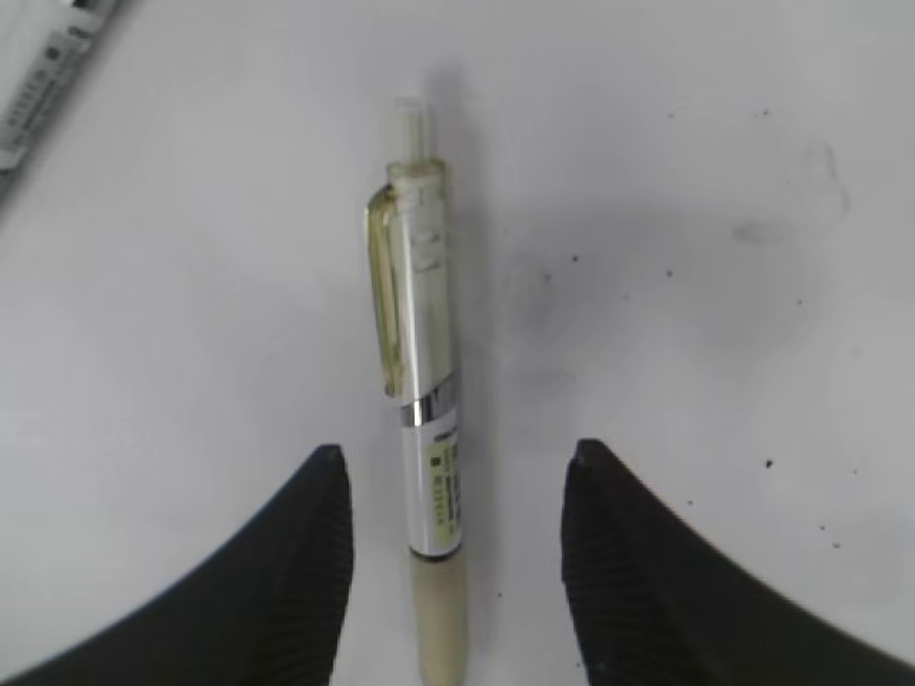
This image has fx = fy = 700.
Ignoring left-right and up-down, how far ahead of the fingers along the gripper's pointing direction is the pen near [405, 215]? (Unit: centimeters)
2.4cm.
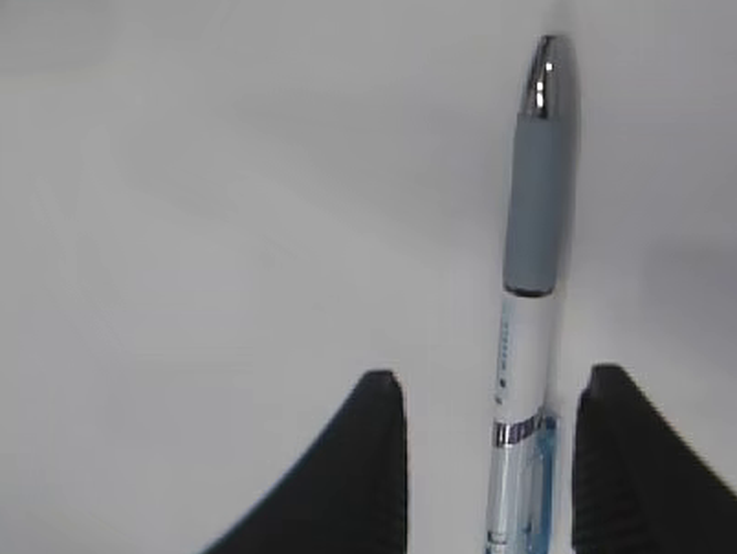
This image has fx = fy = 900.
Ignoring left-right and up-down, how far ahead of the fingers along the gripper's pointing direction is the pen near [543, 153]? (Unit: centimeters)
7.3cm.
